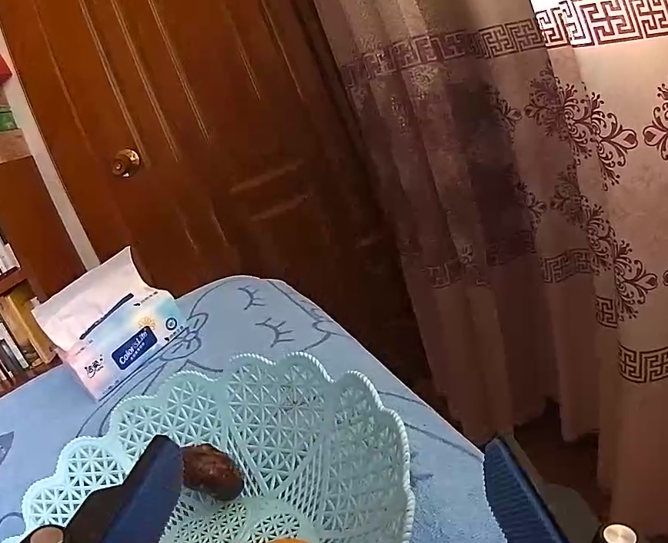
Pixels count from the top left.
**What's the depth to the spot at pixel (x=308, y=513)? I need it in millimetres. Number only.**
211

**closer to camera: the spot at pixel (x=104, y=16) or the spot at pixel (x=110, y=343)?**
spot at pixel (x=110, y=343)

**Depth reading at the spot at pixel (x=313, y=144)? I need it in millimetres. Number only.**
1181

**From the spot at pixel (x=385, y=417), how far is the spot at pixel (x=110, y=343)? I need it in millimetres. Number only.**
330

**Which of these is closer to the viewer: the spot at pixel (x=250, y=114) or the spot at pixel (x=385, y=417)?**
spot at pixel (x=385, y=417)

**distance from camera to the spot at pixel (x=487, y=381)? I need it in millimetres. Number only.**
919

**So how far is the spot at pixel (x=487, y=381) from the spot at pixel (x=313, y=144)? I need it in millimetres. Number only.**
710

